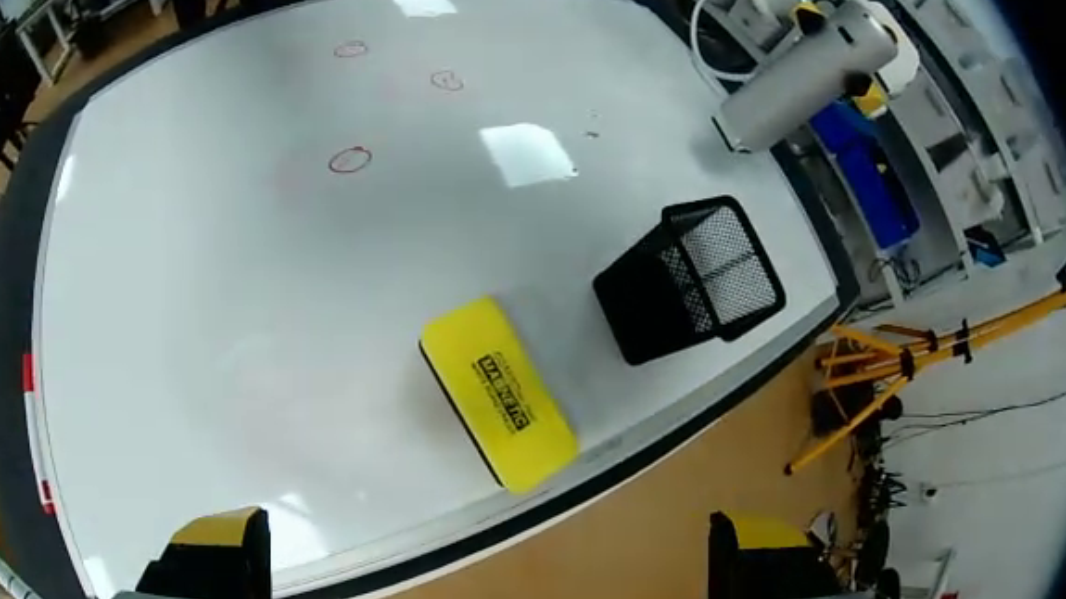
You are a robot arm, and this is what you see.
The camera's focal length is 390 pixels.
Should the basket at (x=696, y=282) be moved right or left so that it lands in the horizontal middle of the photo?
left

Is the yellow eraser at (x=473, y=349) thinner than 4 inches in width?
Yes

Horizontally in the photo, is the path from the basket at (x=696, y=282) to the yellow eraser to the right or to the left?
left

